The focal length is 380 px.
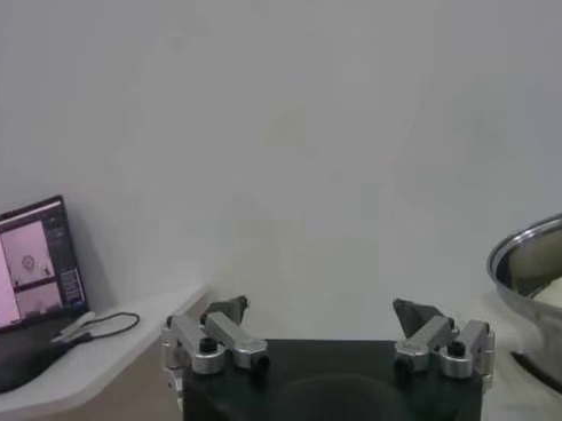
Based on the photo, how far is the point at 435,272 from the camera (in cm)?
66.2

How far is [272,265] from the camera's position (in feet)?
2.403

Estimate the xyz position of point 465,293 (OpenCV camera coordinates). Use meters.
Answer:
(0.333, 0.150, 0.654)

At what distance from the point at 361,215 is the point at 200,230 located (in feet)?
1.030

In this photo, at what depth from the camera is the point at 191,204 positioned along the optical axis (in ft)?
2.464

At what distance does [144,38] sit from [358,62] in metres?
0.403

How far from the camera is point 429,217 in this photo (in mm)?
649

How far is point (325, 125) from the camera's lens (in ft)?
2.193

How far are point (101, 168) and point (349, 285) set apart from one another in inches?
21.53

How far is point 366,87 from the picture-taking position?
640 mm

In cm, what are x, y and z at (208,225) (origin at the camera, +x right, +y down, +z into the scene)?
(-14.0, 3.0, 75.0)

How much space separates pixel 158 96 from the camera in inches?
28.88

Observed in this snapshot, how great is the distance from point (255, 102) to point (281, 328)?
43.8 centimetres

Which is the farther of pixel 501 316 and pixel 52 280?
pixel 52 280

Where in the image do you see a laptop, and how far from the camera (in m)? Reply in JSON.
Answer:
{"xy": [6, 265], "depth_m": 0.819}

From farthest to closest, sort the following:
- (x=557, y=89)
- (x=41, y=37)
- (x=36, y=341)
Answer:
(x=41, y=37)
(x=36, y=341)
(x=557, y=89)

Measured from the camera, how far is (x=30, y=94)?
79.6cm

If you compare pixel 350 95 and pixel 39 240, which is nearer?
pixel 350 95
